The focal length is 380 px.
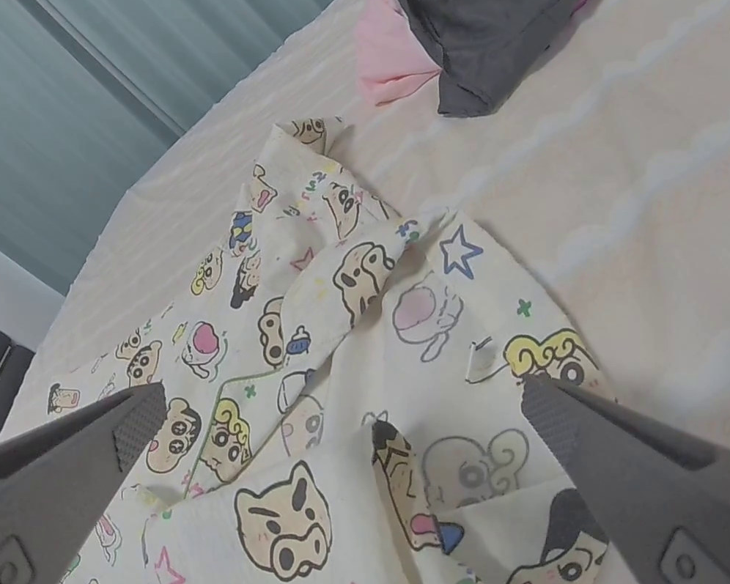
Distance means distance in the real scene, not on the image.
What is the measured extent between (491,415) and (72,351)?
713 millimetres

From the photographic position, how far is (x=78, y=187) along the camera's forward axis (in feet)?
5.09

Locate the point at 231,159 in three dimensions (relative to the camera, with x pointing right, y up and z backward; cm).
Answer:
(-22.3, 21.4, -57.7)

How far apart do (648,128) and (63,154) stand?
2098 millimetres

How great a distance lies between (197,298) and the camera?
349 mm

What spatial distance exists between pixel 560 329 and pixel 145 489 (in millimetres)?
264

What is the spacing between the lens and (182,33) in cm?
113.7

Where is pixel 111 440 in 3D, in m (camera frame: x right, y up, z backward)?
(-0.052, -0.034, -0.070)

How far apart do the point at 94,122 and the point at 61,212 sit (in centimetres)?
62.7

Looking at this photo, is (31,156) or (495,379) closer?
(495,379)

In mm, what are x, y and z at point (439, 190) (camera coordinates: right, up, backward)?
(48, 63, -232)

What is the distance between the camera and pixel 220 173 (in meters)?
0.56

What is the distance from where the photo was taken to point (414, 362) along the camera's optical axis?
0.585ft

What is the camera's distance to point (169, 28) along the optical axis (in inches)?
43.78

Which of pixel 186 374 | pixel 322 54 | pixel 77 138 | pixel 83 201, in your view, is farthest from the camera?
pixel 83 201

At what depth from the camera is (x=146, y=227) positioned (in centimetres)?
70.2

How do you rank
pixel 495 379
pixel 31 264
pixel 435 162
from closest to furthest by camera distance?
pixel 495 379, pixel 435 162, pixel 31 264

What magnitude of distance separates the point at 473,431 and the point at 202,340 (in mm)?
225

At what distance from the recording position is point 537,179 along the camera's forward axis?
0.614 ft

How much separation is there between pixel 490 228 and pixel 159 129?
169.5 cm

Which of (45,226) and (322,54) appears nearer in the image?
(322,54)

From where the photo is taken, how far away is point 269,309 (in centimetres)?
24.5

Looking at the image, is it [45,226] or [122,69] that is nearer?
[122,69]
